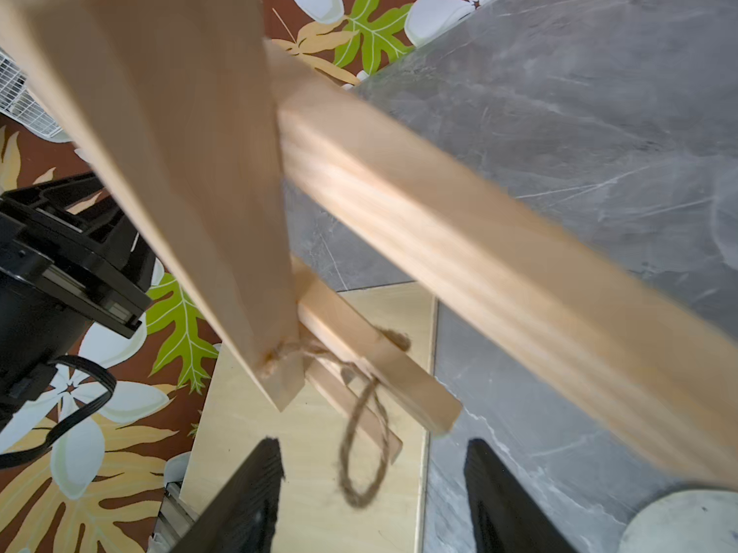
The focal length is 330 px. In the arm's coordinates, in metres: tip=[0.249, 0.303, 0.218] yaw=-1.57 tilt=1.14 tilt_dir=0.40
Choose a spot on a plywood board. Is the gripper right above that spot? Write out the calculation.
Plywood board: pixel (323, 532)
Where the gripper would land: (567, 467)
Error right in the picture ≈ -0.243 m
Error up in the picture ≈ -0.054 m
Picture right, in the arm's axes = (cos(yaw), sin(yaw)) = (cos(-1.57), sin(-1.57)) = (0.001, -1.000)
Picture up, in the arm's axes = (-sin(yaw), cos(yaw)) = (1.000, 0.001)
Move = error right · picture right + error up · picture up = -0.243 · (0.001, -1.000) + (-0.054) · (1.000, 0.001) = (-0.054, 0.243) m
New position = tip + move = (0.249, 0.303) + (-0.054, 0.243) = (0.195, 0.546) m
Length of the move = √((-0.054)² + 0.243²) = 0.249 m
Lined up (within 0.02 m)? 0.249 ≥ 0.02, so no
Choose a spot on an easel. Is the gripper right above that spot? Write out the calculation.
Easel: pixel (129, 37)
Where the gripper would land: (567, 467)
Error right in the picture ≈ 0.036 m (measured in the arm's xy plane; from this camera angle, the point appears left of the landing spot)
Error up in the picture ≈ 0.035 m
Picture right, in the arm's axes = (cos(yaw), sin(yaw)) = (cos(-1.57), sin(-1.57)) = (0.001, -1.000)
Picture up, in the arm's axes = (-sin(yaw), cos(yaw)) = (1.000, 0.001)
Move = error right · picture right + error up · picture up = 0.036 · (0.001, -1.000) + 0.035 · (1.000, 0.001) = (0.035, -0.036) m
New position = tip + move = (0.249, 0.303) + (0.035, -0.036) = (0.284, 0.267) m
Length of the move = √(0.035² + (-0.036)²) = 0.050 m
Lined up (within 0.02 m)? 0.050 ≥ 0.02, so no
